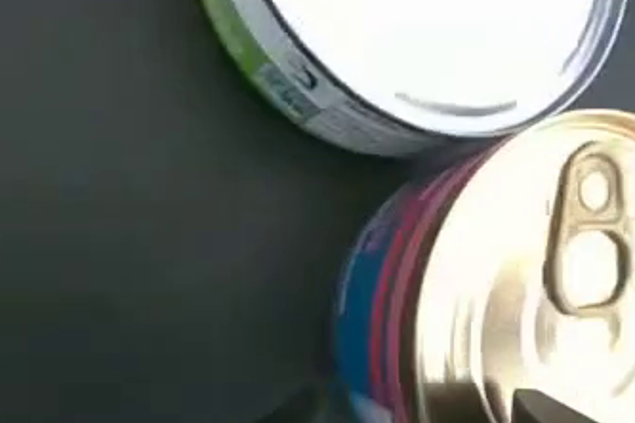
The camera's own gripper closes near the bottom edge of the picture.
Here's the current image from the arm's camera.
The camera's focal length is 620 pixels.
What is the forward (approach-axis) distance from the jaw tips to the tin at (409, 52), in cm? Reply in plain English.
The remaining forward travel before the fingers are even with the tin at (409, 52) is 2.2 cm.
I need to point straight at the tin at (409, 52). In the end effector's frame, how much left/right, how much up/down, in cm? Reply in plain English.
Aligning the claw with the tin at (409, 52) in the gripper frame takes 0.4 cm left and 5.9 cm up.
